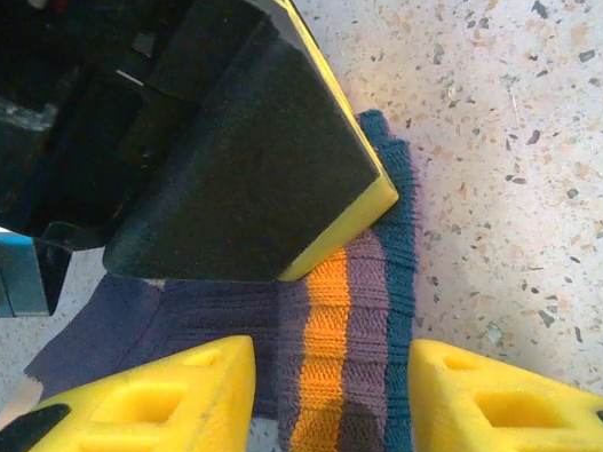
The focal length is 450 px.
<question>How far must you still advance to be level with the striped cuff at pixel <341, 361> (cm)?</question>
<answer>1.0 centimeters</answer>
